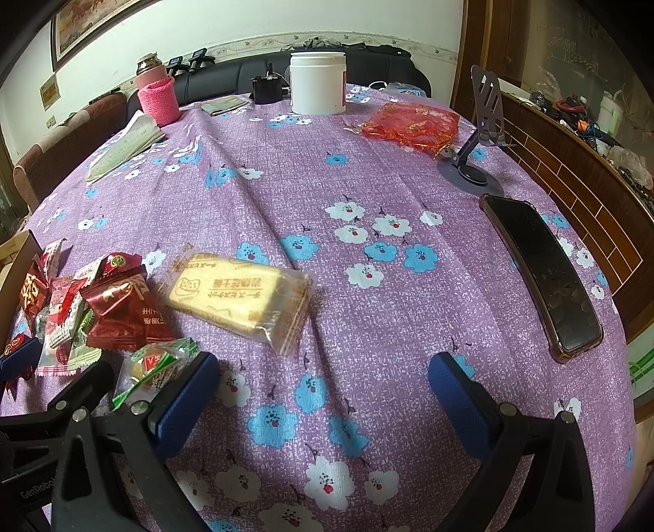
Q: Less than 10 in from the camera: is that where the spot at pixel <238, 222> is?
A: yes
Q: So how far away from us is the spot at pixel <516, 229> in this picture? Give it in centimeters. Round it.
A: 16 cm
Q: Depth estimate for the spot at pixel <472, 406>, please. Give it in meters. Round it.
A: 0.07 m
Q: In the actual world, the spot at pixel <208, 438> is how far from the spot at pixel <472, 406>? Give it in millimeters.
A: 108 mm
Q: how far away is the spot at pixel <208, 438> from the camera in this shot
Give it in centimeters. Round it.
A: 9 cm
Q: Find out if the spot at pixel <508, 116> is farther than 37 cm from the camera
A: yes
